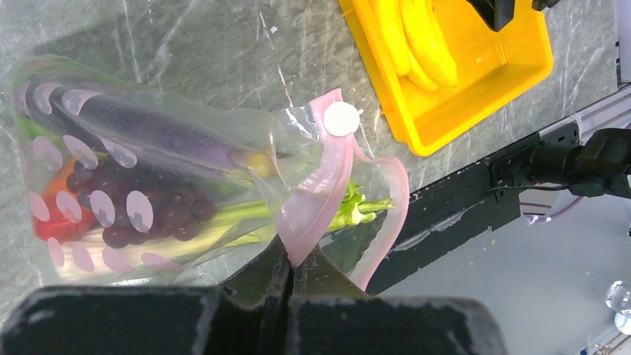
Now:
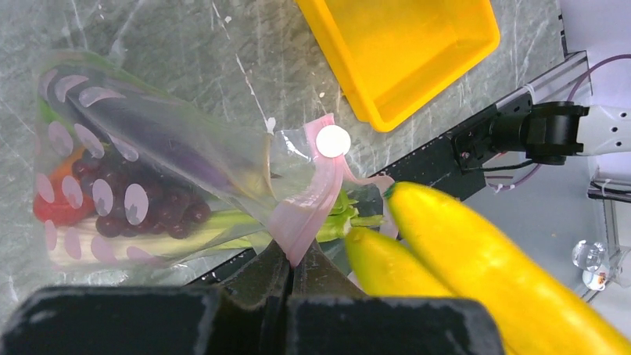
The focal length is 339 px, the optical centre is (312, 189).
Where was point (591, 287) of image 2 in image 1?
[623, 331]
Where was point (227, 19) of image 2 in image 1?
[273, 29]
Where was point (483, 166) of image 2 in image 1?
[519, 196]
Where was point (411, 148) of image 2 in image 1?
[446, 172]
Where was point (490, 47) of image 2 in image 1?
[543, 73]
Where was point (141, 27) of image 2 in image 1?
[188, 33]
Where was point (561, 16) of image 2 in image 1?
[618, 43]
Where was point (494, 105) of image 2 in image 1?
[537, 132]
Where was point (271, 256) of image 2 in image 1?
on the gripper
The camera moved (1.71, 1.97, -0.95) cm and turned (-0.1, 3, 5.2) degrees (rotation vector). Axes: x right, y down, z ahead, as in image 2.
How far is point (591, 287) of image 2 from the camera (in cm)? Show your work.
Match in image 1: (623, 331)
Lens distortion: small
Without the rotation = (623, 331) rotated by (0.1, -3, -5.2) degrees = (602, 297)
Shift in x = 602 - 591 = 11 px
Pixels from centre = 602 - 312 = 290 px
Depth = (focal length · move right - pixels from centre · move ahead) / shift = (339 · 1.71 - 290 · (-0.95)) / 11 = (579.69 - (-275.5)) / 11 = 855.19 / 11 = 77.7 cm
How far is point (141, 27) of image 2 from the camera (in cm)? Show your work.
Match in image 1: (188, 33)
Lens distortion: small
Without the rotation = (188, 33) rotated by (0.1, -3, -5.2) degrees = (153, 42)
Shift in y = 42 - 27 = 15 px
Pixels from centre = 42 - 189 = -147 px
Depth = (focal length · move down - pixels from centre · move ahead) / shift = (339 · 1.97 - (-147) · (-0.95)) / 15 = (667.83 - 139.65) / 15 = 528.18 / 15 = 35.2 cm
